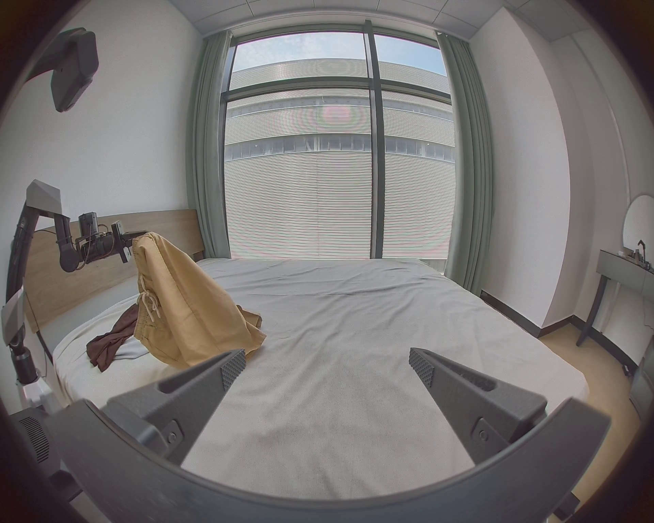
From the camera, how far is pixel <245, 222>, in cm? ~155.2 centimeters
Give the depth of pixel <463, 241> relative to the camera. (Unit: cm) ~130.5 centimeters
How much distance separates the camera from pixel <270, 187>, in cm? ~148.1 centimeters
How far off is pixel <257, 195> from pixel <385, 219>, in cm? ~116.3 centimeters
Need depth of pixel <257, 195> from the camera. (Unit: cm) ~149.8 centimeters
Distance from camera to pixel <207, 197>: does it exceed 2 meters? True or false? False
